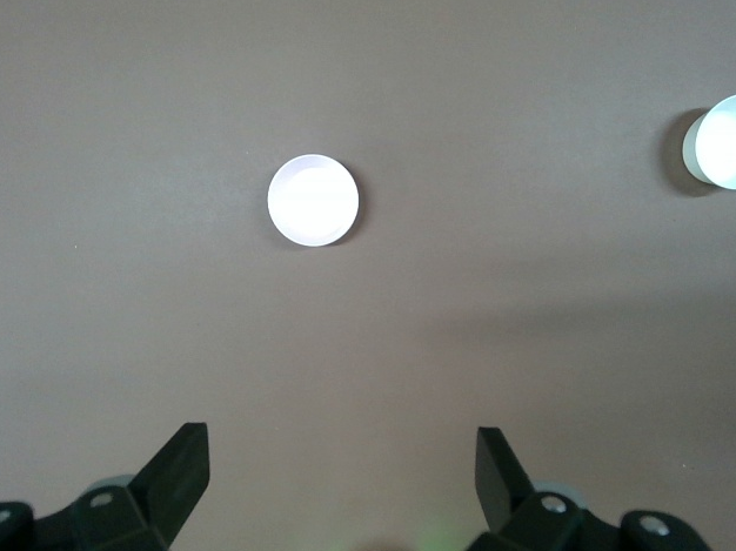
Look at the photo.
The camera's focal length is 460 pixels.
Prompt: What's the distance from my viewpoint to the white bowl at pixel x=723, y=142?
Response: It's about 605 mm away.

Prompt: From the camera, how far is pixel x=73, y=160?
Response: Roughly 638 mm.

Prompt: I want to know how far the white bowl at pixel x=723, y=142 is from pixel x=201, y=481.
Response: Approximately 743 mm.

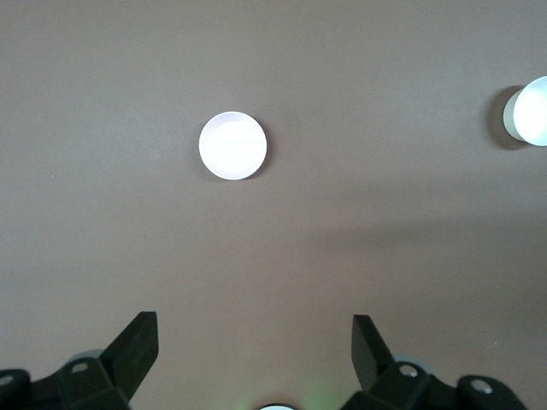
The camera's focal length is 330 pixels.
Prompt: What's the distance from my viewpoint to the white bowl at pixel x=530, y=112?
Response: It's about 606 mm away.

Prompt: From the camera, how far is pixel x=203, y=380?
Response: Roughly 689 mm.

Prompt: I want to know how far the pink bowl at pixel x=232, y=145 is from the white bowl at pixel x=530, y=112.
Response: Approximately 552 mm.

